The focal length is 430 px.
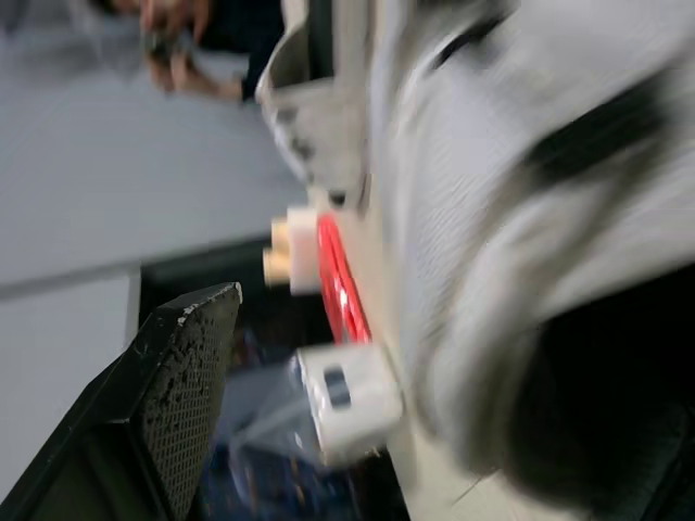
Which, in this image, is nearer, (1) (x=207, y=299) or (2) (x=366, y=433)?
(1) (x=207, y=299)

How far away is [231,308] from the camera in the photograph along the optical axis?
0.320ft

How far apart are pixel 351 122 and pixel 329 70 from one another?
0.124 ft

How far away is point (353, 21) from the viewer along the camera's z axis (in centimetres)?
25.7

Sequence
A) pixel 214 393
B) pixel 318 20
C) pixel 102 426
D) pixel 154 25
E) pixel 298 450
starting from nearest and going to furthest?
pixel 102 426 < pixel 214 393 < pixel 318 20 < pixel 298 450 < pixel 154 25

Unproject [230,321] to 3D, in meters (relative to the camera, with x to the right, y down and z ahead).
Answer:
(-0.027, 0.014, 0.097)

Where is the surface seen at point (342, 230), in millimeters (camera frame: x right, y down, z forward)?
(-8, -37, 515)

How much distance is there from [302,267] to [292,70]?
374 millimetres

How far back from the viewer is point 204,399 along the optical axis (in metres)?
0.078

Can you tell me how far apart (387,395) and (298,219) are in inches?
13.53

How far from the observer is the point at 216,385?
84 mm

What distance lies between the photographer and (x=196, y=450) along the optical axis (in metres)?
0.073

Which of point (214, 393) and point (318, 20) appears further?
point (318, 20)

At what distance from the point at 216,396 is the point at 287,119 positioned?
261mm

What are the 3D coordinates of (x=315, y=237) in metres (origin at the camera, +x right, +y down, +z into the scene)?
(-0.051, -0.037, 0.651)

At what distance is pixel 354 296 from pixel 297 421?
153 mm

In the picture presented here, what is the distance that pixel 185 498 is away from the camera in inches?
2.70

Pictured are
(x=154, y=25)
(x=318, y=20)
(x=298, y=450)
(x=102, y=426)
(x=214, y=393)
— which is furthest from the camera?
(x=154, y=25)

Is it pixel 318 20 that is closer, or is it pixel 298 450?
pixel 318 20

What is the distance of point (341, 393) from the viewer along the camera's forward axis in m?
0.378

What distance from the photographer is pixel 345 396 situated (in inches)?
14.83

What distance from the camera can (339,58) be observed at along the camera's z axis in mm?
273
